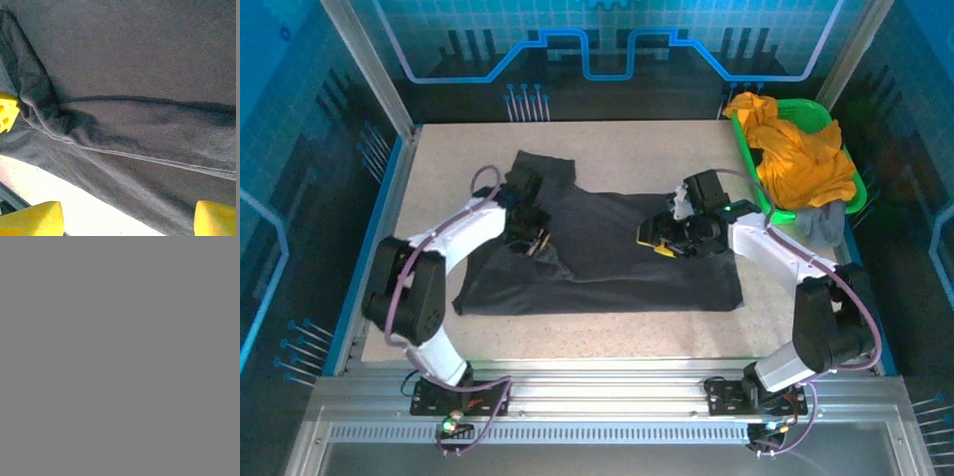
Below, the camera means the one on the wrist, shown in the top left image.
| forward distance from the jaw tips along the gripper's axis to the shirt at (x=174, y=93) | 0.121 m. |
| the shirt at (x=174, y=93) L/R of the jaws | Right. |
